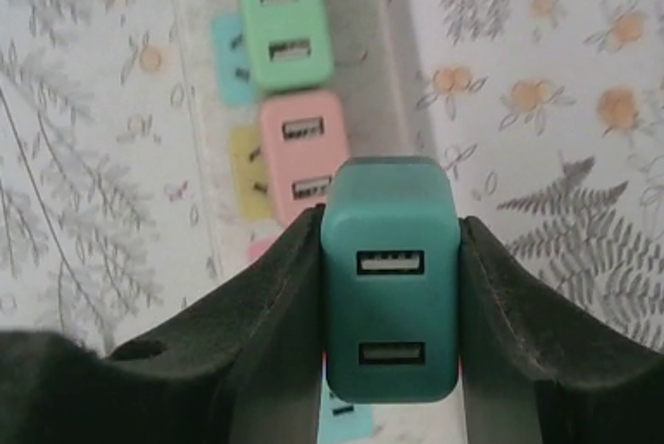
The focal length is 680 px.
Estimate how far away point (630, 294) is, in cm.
30.0
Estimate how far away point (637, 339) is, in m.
0.299
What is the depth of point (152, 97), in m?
0.270
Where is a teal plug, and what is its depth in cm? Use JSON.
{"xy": [388, 222], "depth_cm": 12.0}
